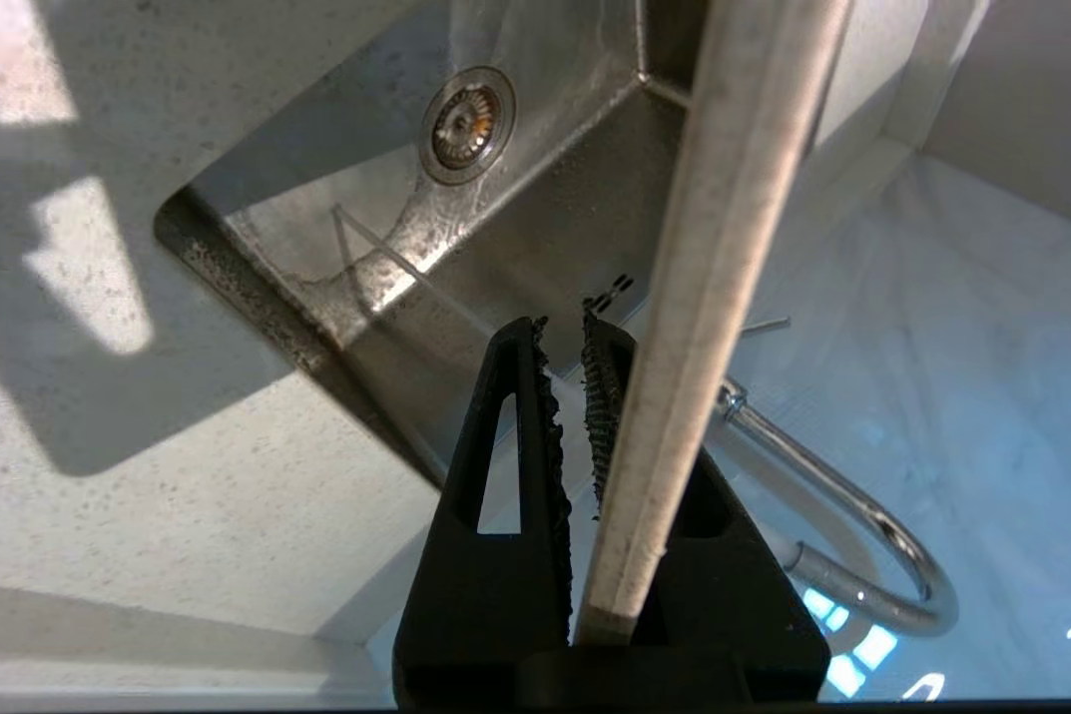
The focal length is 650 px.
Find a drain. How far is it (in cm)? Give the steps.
Pixel: (467, 123)
Edges: (436, 179), (497, 71)
Size in pixels = sqrt((497 - 436)**2 + (179 - 71)**2) = 124 px
Real size ~ 11.3 cm
Distance from the camera = focal length * real size / size in pixels = 650 * 11.3 / 124 = 59.2 cm
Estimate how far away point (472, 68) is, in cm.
57.1
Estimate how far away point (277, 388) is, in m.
0.330
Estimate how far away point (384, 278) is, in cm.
64.9
